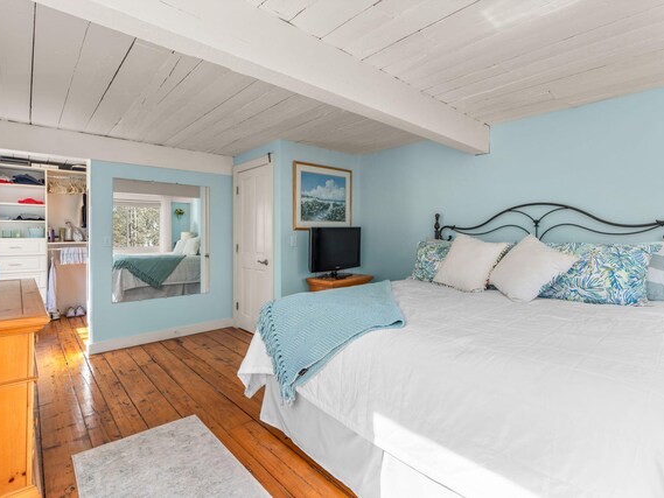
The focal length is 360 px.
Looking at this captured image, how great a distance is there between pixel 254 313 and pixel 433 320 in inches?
112

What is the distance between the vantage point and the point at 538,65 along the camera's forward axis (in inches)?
81.9

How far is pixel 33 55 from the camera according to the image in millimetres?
2087

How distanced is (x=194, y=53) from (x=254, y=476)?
199 cm

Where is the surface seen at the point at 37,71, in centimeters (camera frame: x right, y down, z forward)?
(-180, -109, 229)

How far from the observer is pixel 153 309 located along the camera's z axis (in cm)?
411

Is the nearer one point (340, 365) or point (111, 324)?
point (340, 365)

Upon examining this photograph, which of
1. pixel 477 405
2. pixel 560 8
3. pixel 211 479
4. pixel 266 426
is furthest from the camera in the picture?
pixel 266 426

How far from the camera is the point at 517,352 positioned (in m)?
1.31

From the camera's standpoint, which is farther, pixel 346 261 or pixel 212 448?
pixel 346 261

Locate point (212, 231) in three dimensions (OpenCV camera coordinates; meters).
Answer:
(-1.45, -0.21, 4.48)

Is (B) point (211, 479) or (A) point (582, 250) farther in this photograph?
(A) point (582, 250)

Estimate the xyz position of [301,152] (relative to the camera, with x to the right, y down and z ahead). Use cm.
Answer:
(-33, -105, 396)

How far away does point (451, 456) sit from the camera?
3.98ft

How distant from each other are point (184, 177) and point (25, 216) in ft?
8.96

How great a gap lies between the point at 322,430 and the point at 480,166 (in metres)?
2.65

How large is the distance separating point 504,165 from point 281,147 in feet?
7.09

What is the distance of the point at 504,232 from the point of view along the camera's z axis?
3.13m

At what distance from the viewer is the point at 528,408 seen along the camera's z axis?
3.44ft

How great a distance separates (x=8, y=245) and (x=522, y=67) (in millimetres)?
6040

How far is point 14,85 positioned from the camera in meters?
2.52

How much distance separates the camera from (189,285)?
4390 mm

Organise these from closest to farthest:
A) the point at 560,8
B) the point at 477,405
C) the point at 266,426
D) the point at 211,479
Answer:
1. the point at 477,405
2. the point at 560,8
3. the point at 211,479
4. the point at 266,426
